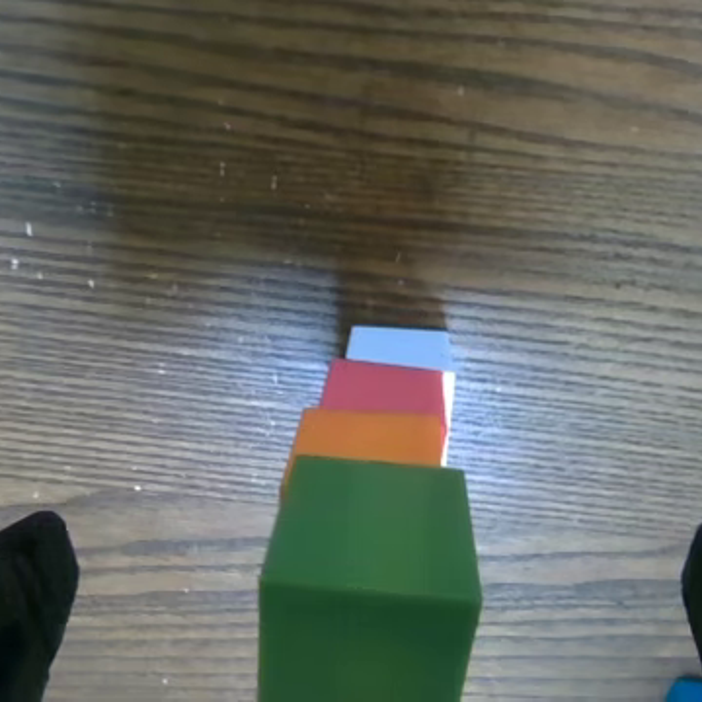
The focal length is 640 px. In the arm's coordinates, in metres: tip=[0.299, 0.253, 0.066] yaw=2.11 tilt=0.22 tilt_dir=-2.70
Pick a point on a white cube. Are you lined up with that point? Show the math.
White cube: at (398, 348)
Going straight down, the gripper lands at: (381, 546)
Gap right in the picture ≈ 0.001 m
Gap up in the picture ≈ 0.005 m
Picture right, in the arm's axes = (cos(yaw), sin(yaw)) = (cos(2.11), sin(2.11)) = (-0.513, 0.858)
Picture up, in the arm's axes = (-sin(yaw), cos(yaw)) = (-0.858, -0.513)
Move = gap right × picture right + gap up × picture up = 0.001 × (-0.513, 0.858) + 0.005 × (-0.858, -0.513) = (-0.005, -0.002) m
Goal = tip + move = (0.299, 0.253) + (-0.005, -0.002) = (0.294, 0.251) m
Length of the move = √((-0.005)² + (-0.002)²) = 0.005 m
Lined up (within 0.02 m)? 0.005 < 0.02, so yes
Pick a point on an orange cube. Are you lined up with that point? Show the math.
Orange cube: at (371, 437)
Going straight down, the gripper lands at: (381, 546)
Gap right in the picture ≈ -0.002 m
Gap up in the picture ≈ 0.008 m
Picture right, in the arm's axes = (cos(yaw), sin(yaw)) = (cos(2.11), sin(2.11)) = (-0.513, 0.858)
Picture up, in the arm's axes = (-sin(yaw), cos(yaw)) = (-0.858, -0.513)
Move = gap right × picture right + gap up × picture up = -0.002 × (-0.513, 0.858) + 0.008 × (-0.858, -0.513) = (-0.006, -0.006) m
Goal = tip + move = (0.299, 0.253) + (-0.006, -0.006) = (0.293, 0.247) m
Length of the move = √((-0.006)² + (-0.006)²) = 0.008 m
Lined up (within 0.02 m)? 0.008 < 0.02, so yes
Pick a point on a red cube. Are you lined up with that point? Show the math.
Red cube: at (389, 387)
Going straight down, the gripper lands at: (381, 546)
Gap right in the picture ≈ 0.000 m
Gap up in the picture ≈ 0.008 m
Picture right, in the arm's axes = (cos(yaw), sin(yaw)) = (cos(2.11), sin(2.11)) = (-0.513, 0.858)
Picture up, in the arm's axes = (-sin(yaw), cos(yaw)) = (-0.858, -0.513)
Move = gap right × picture right + gap up × picture up = 0.000 × (-0.513, 0.858) + 0.008 × (-0.858, -0.513) = (-0.007, -0.004) m
Goal = tip + move = (0.299, 0.253) + (-0.007, -0.004) = (0.292, 0.249) m
Length of the move = √((-0.007)² + (-0.004)²) = 0.008 m
Lined up (within 0.02 m)? 0.008 < 0.02, so yes
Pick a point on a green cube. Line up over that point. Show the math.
Green cube: at (371, 576)
Going straight down, the gripper lands at: (381, 546)
Gap right in the picture ≈ 0.000 m
Gap up in the picture ≈ 0.010 m, after correcting for the viewing angle (in raw pixels, the point is below the landing spot)
Picture right, in the arm's axes = (cos(yaw), sin(yaw)) = (cos(2.11), sin(2.11)) = (-0.513, 0.858)
Picture up, in the arm's axes = (-sin(yaw), cos(yaw)) = (-0.858, -0.513)
Move = gap right × picture right + gap up × picture up = 0.000 × (-0.513, 0.858) + 0.010 × (-0.858, -0.513) = (-0.009, -0.005) m
Goal = tip + move = (0.299, 0.253) + (-0.009, -0.005) = (0.290, 0.248) m
Length of the move = √((-0.009)² + (-0.005)²) = 0.010 m
Lined up to begin with (within 0.02 m)? 0.010 < 0.02, so yes
